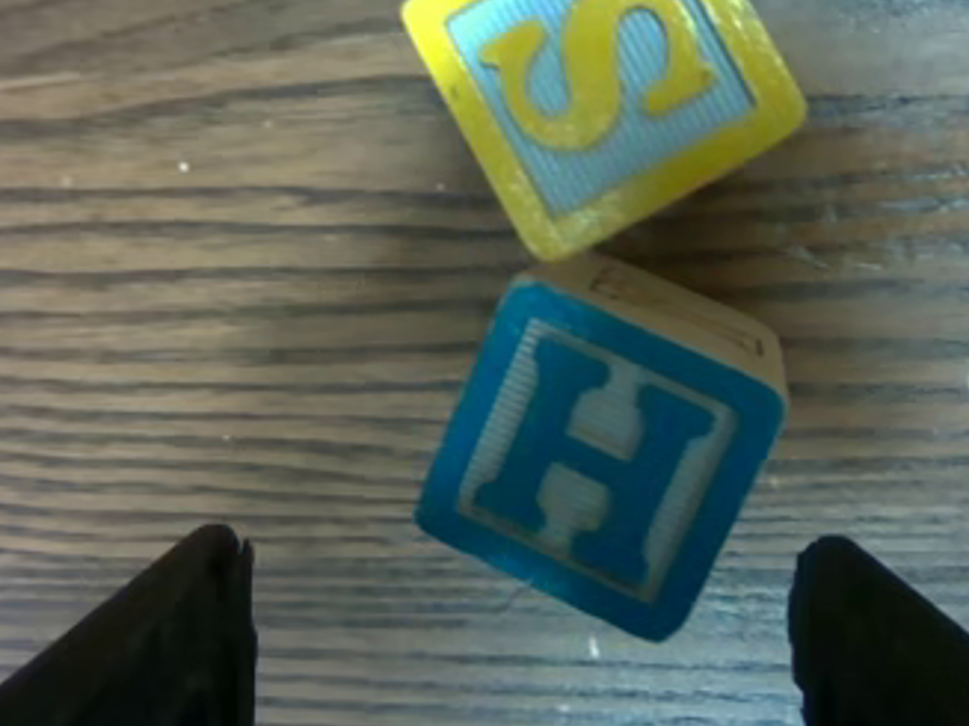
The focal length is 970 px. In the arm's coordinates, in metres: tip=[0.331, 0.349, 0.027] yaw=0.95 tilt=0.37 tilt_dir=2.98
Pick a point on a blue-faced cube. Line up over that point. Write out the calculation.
Blue-faced cube: pixel (617, 422)
Where the gripper would land: (551, 562)
Error right in the image ≈ 0.008 m
Error up in the image ≈ 0.015 m
Image right, in the arm's axes = (cos(yaw), sin(yaw)) = (cos(0.95), sin(0.95)) = (0.582, 0.813)
Image up, in the arm's axes = (-sin(yaw), cos(yaw)) = (-0.813, 0.582)
Move = error right × image right + error up × image up = 0.008 × (0.582, 0.813) + 0.015 × (-0.813, 0.582) = (-0.008, 0.015) m
Goal = tip + move = (0.331, 0.349) + (-0.008, 0.015) = (0.323, 0.364) m
Length of the move = √((-0.008)² + 0.015²) = 0.017 m
Lined up before moving (within 0.02 m)? 0.017 < 0.02, so yes
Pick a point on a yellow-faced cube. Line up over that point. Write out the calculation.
Yellow-faced cube: pixel (603, 60)
Where the gripper would land: (551, 562)
Error right in the image ≈ 0.005 m
Error up in the image ≈ 0.052 m
Image right, in the arm's axes = (cos(yaw), sin(yaw)) = (cos(0.95), sin(0.95)) = (0.582, 0.813)
Image up, in the arm's axes = (-sin(yaw), cos(yaw)) = (-0.813, 0.582)
Move = error right × image right + error up × image up = 0.005 × (0.582, 0.813) + 0.052 × (-0.813, 0.582) = (-0.039, 0.034) m
Goal = tip + move = (0.331, 0.349) + (-0.039, 0.034) = (0.292, 0.383) m
Length of the move = √((-0.039)² + 0.034²) = 0.052 m
Lined up before moving (within 0.02 m)? 0.052 ≥ 0.02, so no
